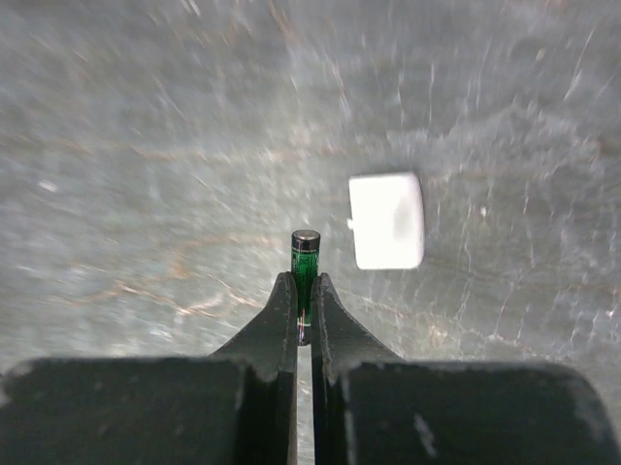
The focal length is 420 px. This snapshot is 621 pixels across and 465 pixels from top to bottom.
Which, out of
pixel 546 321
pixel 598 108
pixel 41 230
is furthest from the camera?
pixel 41 230

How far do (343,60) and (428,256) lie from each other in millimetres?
110

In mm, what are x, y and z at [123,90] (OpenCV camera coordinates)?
(-110, -84, 246)

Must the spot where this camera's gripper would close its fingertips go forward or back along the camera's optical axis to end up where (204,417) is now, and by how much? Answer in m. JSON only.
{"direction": "back", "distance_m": 0.118}

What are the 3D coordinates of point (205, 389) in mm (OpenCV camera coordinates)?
(-8, 12, 33)

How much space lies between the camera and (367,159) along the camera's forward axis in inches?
8.62

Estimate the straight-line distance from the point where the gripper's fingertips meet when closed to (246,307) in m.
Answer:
0.12

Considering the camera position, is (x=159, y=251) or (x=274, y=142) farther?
(x=159, y=251)

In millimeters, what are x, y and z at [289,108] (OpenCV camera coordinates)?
(-11, -66, 224)

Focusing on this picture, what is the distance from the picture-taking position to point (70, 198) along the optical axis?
0.27 metres

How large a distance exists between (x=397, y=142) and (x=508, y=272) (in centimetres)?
8.7

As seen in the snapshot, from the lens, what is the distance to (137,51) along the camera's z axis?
23.9 centimetres

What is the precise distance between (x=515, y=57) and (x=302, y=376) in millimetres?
181

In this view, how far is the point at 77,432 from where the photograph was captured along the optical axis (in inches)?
1.22

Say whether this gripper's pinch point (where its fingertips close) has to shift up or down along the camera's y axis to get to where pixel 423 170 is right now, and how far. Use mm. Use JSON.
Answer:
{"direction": "up", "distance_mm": 49}

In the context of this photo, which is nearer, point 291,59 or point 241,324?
point 291,59

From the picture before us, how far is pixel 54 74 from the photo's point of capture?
25.6 centimetres

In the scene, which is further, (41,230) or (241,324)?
(41,230)

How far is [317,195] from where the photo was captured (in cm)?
22.9

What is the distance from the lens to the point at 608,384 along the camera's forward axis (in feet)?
0.69

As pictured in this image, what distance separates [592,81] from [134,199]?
9.88 inches

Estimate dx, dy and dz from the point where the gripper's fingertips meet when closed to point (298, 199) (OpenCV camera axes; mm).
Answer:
(-5, -36, 83)

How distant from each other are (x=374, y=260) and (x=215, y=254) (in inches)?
3.74

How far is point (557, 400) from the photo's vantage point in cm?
3.2

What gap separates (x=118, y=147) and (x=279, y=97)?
10.7 cm

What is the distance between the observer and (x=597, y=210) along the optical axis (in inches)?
7.75

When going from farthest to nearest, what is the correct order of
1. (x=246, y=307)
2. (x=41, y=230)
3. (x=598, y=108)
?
(x=41, y=230) > (x=246, y=307) > (x=598, y=108)
